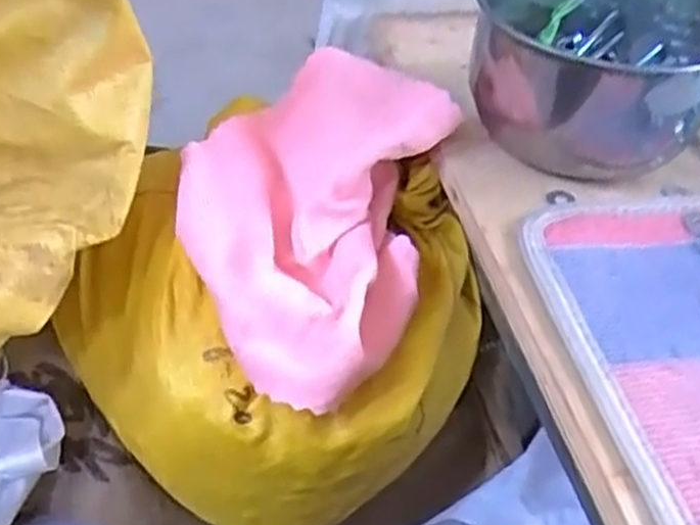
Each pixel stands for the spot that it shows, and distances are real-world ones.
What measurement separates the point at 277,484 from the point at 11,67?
0.293m

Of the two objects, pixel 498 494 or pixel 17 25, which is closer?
pixel 17 25

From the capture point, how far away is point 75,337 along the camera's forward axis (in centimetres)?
54.9

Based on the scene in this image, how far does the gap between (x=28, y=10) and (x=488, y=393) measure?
0.400m

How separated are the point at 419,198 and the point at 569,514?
0.799ft

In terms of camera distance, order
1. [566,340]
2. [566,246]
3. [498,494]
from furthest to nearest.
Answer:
[498,494] > [566,246] > [566,340]

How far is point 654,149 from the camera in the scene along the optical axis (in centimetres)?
53.3

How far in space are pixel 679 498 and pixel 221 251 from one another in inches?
11.98

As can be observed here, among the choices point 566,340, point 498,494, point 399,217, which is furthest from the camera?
point 399,217

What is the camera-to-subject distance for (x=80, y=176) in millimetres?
526

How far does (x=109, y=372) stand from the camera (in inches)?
20.97

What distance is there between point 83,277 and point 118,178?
0.067 metres

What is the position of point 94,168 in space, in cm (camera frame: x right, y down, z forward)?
(-16.2, -6.0, 52.1)

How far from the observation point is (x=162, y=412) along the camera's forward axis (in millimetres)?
501

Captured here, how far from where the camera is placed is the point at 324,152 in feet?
1.882

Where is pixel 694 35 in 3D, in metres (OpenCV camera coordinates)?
(0.245, -0.162, 0.583)

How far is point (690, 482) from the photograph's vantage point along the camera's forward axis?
1.179 feet

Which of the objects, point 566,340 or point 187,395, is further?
point 187,395

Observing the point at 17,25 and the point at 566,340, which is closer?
the point at 566,340

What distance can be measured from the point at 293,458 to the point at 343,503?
63 mm

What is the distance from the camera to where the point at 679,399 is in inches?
15.56

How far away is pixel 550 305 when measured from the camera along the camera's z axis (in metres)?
0.448

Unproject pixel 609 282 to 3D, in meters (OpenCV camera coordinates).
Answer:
(0.147, 0.011, 0.462)
